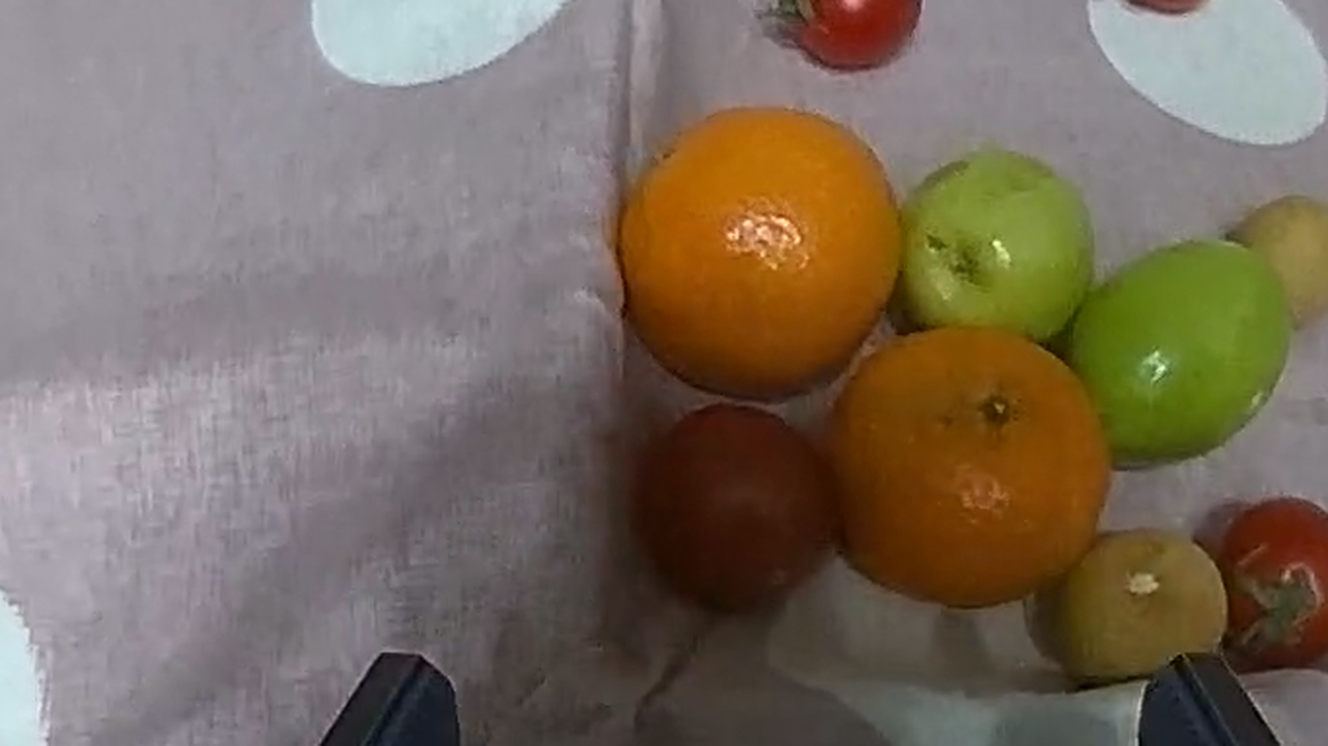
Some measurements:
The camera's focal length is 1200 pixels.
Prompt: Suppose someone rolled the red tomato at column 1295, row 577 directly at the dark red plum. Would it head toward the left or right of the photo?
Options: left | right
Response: left

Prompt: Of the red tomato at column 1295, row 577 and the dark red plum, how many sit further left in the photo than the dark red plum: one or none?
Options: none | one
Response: none

